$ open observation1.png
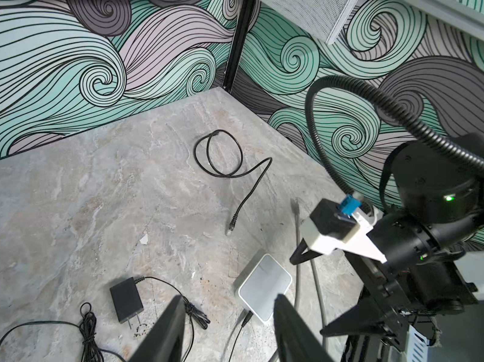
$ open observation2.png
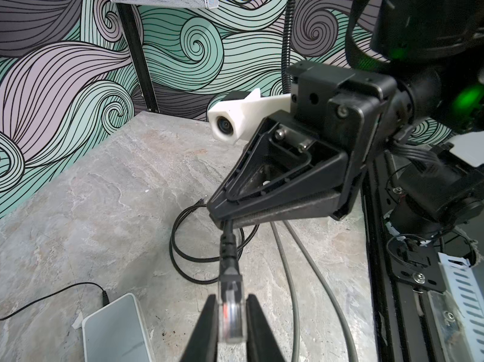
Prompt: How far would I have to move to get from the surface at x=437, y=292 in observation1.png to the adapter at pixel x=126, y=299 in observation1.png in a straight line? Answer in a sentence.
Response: It's about 51.3cm.

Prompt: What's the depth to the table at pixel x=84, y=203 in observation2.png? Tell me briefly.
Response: Estimated at 42.6cm.

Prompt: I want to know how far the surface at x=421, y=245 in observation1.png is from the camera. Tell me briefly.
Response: Approximately 22.7cm.

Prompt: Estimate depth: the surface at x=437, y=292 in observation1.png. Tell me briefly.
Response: Around 36.5cm.

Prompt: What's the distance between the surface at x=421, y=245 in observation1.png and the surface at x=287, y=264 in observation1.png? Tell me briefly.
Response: Best guess: 26.1cm.

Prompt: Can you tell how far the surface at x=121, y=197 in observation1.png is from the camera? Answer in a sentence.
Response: The surface at x=121, y=197 in observation1.png sits about 41.3cm away.

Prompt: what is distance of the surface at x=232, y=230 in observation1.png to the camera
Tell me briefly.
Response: Estimated at 44.5cm.

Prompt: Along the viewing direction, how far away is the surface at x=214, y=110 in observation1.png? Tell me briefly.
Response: 70.1cm or so.

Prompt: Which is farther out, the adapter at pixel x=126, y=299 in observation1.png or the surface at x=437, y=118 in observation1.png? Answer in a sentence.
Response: The surface at x=437, y=118 in observation1.png lies farther out.

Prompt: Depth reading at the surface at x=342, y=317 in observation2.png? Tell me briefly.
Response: 29.2cm or so.

